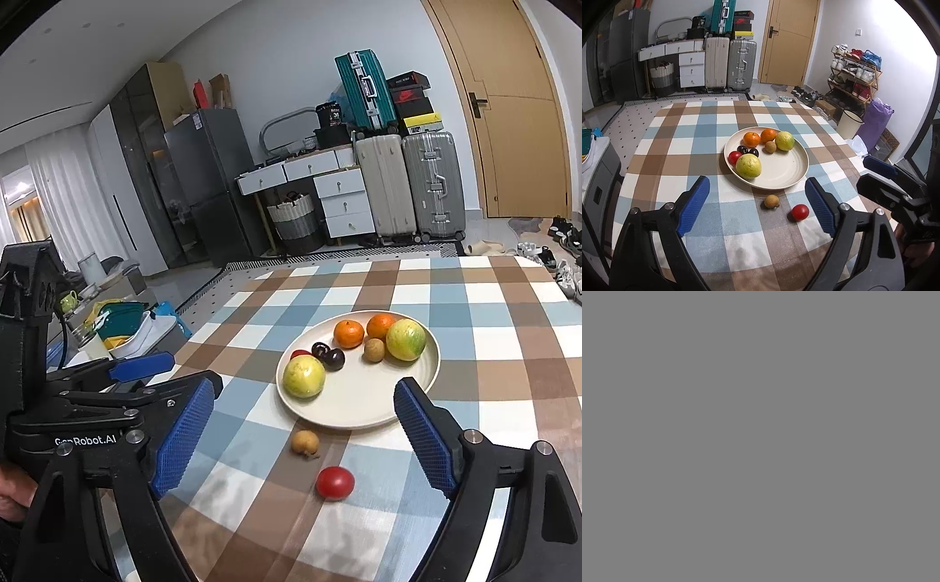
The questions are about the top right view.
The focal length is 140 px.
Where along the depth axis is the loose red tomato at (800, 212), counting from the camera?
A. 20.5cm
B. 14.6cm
A
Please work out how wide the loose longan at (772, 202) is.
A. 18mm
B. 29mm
B
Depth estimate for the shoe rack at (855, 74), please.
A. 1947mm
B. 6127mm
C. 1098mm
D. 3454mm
C
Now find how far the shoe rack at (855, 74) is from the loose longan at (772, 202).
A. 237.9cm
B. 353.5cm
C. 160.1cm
C
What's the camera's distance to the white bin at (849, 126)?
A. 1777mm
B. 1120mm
B
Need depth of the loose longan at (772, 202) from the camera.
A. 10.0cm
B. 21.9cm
B
